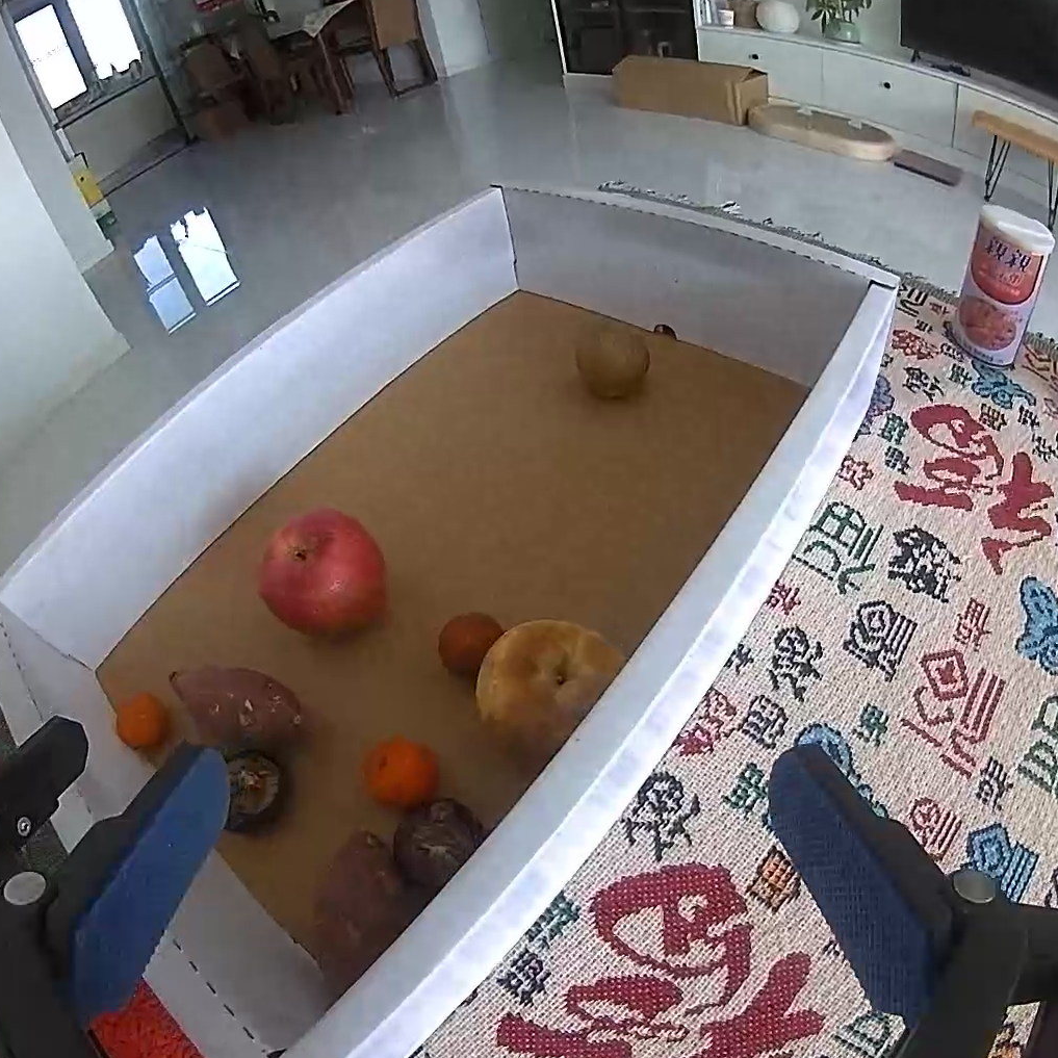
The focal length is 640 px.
> If the picture were flipped upside down, would the brown-green round fruit @ column 611, row 362 be below the red apple @ column 320, row 570?
Yes
> Which way should the red apple @ column 320, row 570 slide to reach the nearer side edge of the photo, right or left?
Left
